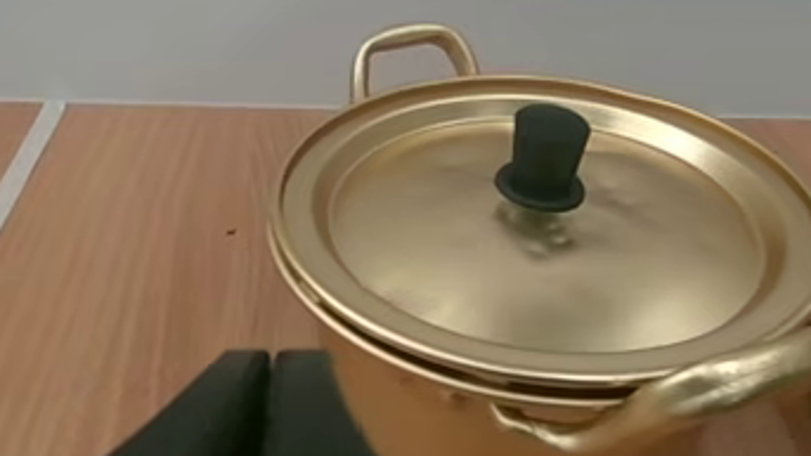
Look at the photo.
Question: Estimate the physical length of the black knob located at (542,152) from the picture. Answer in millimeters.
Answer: Roughly 32 millimeters.

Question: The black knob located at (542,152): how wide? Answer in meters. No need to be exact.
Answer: Probably around 0.02 meters.

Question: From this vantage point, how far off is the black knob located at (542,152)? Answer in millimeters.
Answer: Around 272 millimeters.

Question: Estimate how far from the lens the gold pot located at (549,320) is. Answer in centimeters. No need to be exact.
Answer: It's roughly 24 centimeters from the lens.

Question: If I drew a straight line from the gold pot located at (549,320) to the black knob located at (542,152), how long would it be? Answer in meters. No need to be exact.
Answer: Roughly 0.05 meters.

